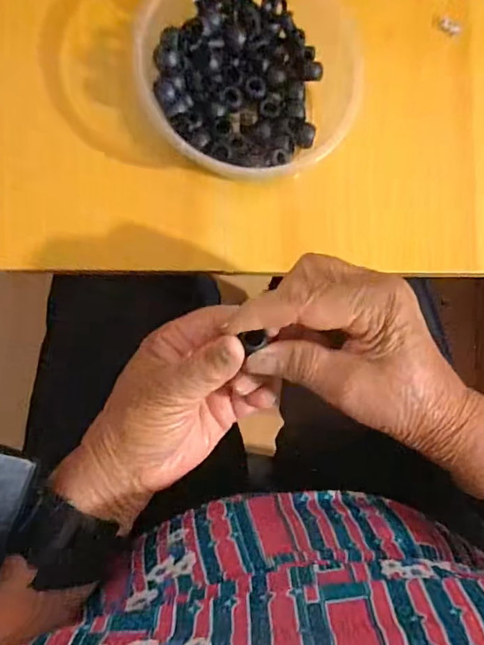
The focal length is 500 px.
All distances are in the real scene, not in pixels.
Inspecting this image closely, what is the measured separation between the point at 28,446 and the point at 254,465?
0.608 ft

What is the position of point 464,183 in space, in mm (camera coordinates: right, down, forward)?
(175, -108, 387)

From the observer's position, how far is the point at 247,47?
1.213 feet

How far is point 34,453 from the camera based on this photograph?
38.9 centimetres

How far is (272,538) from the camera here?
0.29 meters

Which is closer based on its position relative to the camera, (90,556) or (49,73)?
(90,556)

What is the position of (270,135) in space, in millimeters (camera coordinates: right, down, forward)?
(22, -132, 371)

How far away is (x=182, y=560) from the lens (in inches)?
11.38

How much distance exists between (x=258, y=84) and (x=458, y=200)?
0.17m

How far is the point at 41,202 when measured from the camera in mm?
378

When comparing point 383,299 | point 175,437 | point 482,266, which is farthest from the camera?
point 482,266

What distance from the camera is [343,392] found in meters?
0.24

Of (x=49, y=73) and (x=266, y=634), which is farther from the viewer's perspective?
(x=49, y=73)

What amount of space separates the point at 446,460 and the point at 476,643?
0.09 metres

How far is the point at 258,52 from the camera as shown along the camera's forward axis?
373 millimetres

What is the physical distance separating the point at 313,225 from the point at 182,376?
17.2 centimetres

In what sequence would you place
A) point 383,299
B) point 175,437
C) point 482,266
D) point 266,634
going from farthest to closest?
1. point 482,266
2. point 175,437
3. point 383,299
4. point 266,634

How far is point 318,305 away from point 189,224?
164 mm

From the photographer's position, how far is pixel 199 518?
31.9cm

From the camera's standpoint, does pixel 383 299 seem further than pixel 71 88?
No

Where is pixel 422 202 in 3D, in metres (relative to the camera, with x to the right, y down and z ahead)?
(0.141, -0.091, 0.383)

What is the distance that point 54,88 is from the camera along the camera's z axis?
0.39m

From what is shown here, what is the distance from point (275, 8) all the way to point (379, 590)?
1.206ft
